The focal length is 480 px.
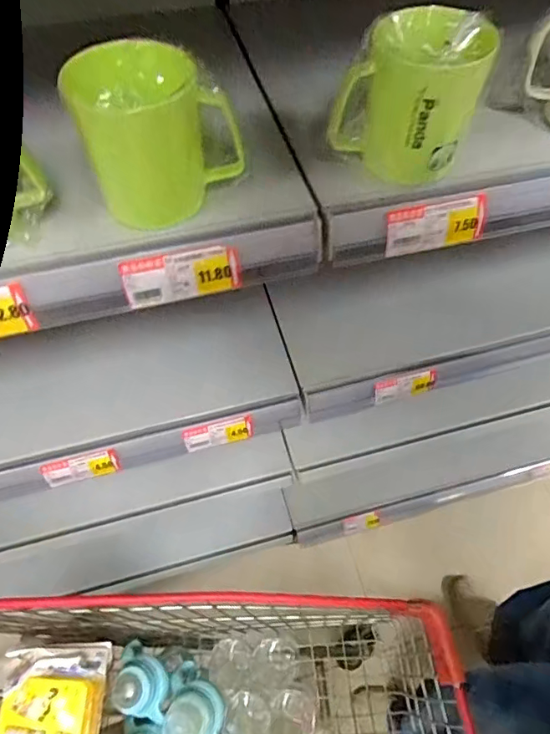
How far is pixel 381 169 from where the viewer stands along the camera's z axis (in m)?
0.383

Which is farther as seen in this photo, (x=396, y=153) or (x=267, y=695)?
(x=267, y=695)

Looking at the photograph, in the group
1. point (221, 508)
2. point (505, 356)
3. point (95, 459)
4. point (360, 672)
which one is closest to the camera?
point (95, 459)

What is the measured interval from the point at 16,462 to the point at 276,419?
1.056 ft

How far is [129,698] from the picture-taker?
0.624m

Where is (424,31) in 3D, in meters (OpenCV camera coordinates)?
(0.107, -0.241, 0.343)

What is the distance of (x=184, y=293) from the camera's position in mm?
380

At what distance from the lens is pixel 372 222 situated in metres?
0.386

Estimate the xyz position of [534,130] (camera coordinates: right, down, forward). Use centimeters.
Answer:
(23.6, -21.5, 43.3)

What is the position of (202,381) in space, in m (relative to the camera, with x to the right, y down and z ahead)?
(-0.115, 0.023, 0.756)

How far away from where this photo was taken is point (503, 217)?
426mm

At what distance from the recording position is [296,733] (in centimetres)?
69.6

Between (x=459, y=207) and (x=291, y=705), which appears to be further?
(x=291, y=705)

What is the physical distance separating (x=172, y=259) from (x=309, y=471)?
24.18 inches

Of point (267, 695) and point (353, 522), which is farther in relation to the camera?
point (353, 522)

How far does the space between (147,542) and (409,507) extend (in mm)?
636

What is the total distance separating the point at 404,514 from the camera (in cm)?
117.9

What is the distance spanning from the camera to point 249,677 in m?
0.727

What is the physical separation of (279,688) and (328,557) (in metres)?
0.537

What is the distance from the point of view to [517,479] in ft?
4.012

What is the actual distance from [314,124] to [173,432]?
39.0 centimetres

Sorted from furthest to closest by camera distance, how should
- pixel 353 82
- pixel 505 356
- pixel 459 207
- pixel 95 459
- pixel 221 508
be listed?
pixel 221 508 > pixel 505 356 > pixel 95 459 > pixel 459 207 > pixel 353 82

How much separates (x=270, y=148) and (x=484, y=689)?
79.3cm
